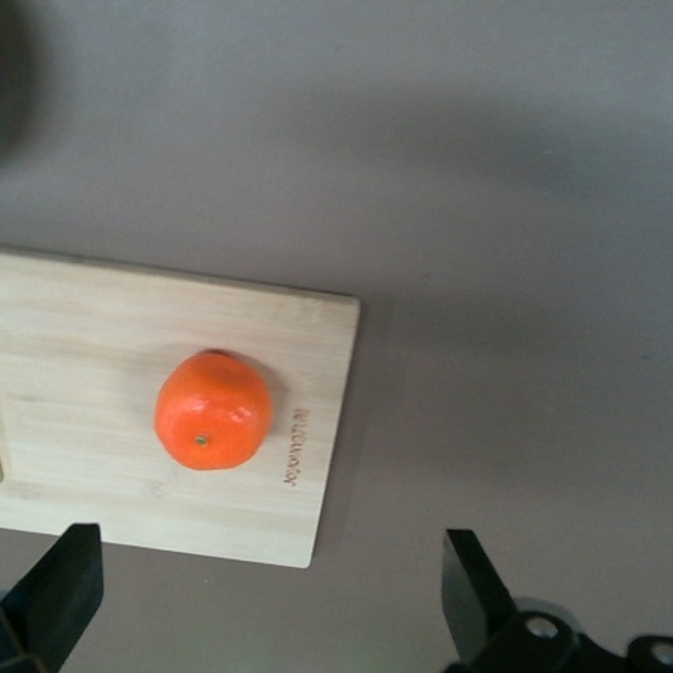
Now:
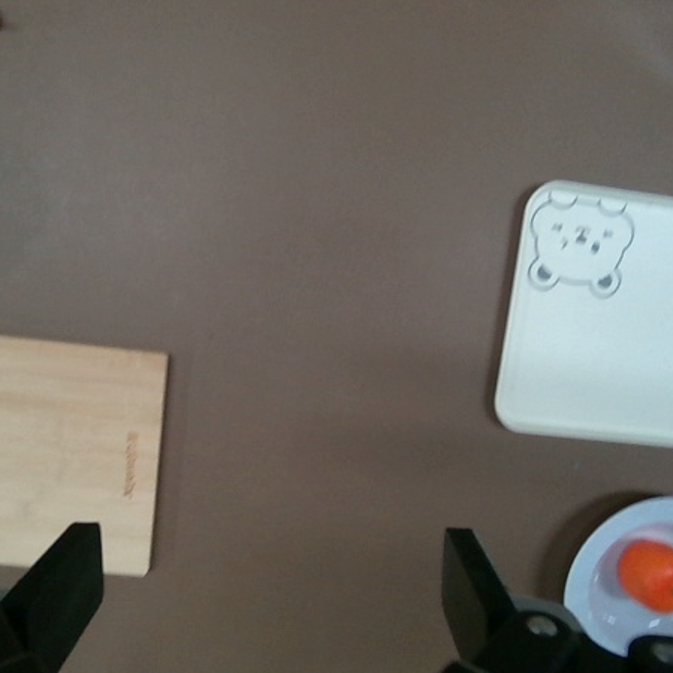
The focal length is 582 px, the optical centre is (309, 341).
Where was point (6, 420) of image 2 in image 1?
[123, 385]
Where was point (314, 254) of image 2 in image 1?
[621, 147]
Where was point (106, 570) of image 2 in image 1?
[259, 560]
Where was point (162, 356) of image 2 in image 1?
[352, 307]
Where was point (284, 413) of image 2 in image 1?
[520, 388]
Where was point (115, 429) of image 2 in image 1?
[277, 403]
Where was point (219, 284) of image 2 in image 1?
[450, 194]
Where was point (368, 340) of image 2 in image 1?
out of view
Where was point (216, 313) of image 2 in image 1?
[439, 240]
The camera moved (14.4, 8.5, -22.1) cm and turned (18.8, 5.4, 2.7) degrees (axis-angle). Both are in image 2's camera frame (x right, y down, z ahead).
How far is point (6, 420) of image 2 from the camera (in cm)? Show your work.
Same point in image 1: (123, 385)
Lens distortion: small
With the camera's turn undone = (123, 385) rotated by (-18.8, -5.4, -2.7) degrees = (48, 607)
Disparity in y = 607 - 420 = 187 px
Pixels from centre = 607 - 341 = 266 px
Depth = (focal length * move down - pixels from centre * move ahead) / disparity = (582 * 8.5 - 266 * (-22.1)) / 187 = (4947 - (-5878.6)) / 187 = 10825.6 / 187 = 57.9 cm
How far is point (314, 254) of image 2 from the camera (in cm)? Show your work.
Same point in image 1: (621, 147)
Lens distortion: small
With the camera's turn undone = (621, 147) rotated by (-18.8, -5.4, -2.7) degrees = (535, 337)
Disparity in x = 535 - 314 = 221 px
Pixels from centre = 535 - 309 = 226 px
Depth = (focal length * move right - pixels from centre * move ahead) / disparity = (582 * 14.4 - 226 * (-22.1)) / 221 = (8380.8 - (-4994.6)) / 221 = 13375.4 / 221 = 60.5 cm
